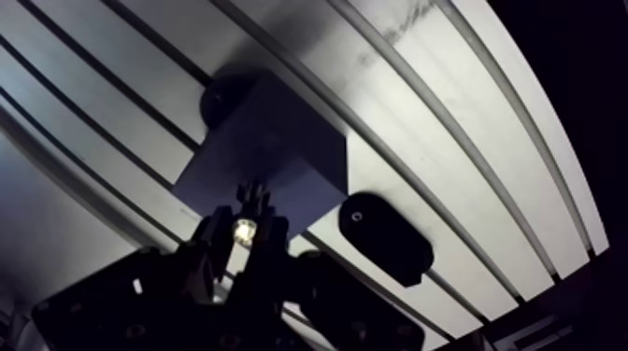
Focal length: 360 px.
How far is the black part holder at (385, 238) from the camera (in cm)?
29.6
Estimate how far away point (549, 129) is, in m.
0.228
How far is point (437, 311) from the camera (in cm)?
35.6
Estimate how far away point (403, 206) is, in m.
0.281
